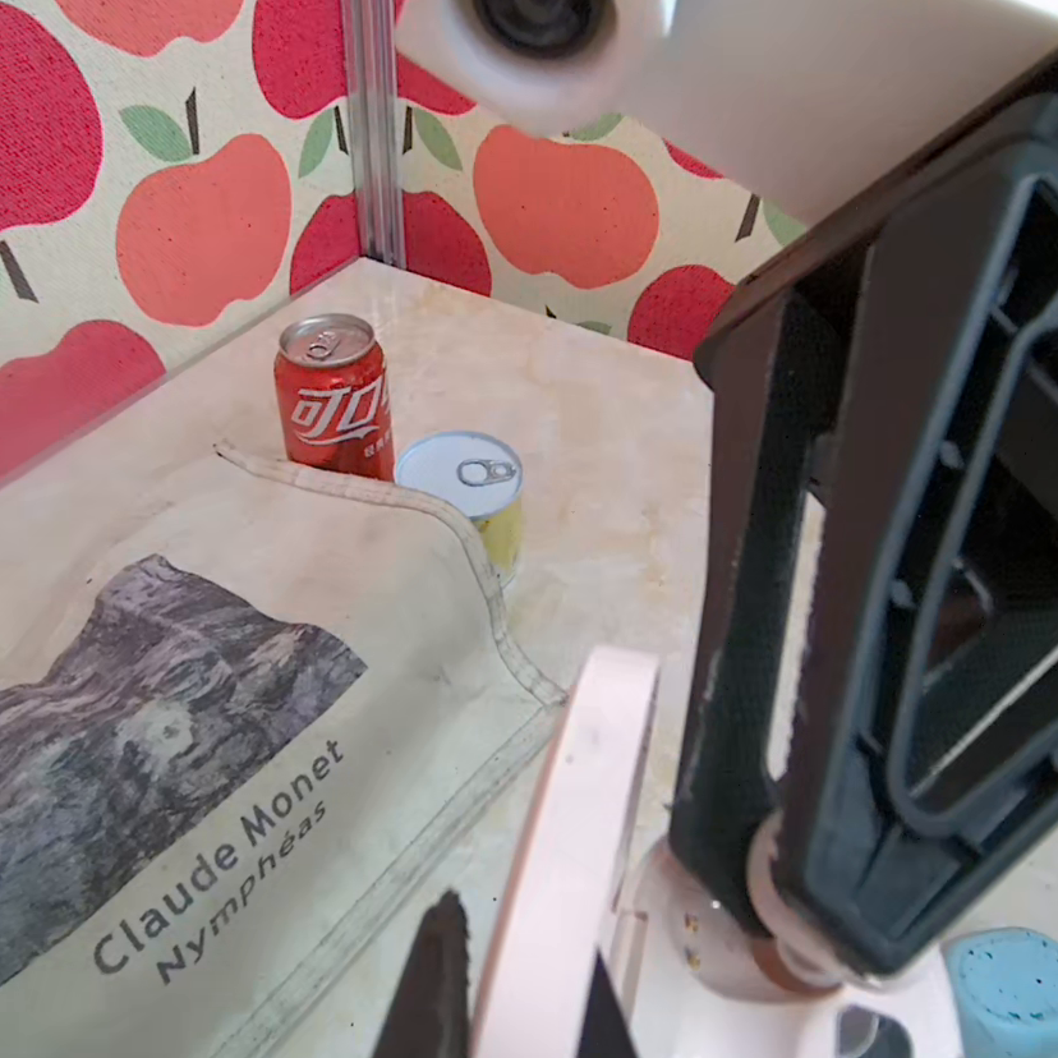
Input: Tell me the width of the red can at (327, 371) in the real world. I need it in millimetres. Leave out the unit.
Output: 61
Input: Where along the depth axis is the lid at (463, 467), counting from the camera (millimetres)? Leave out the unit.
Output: 494
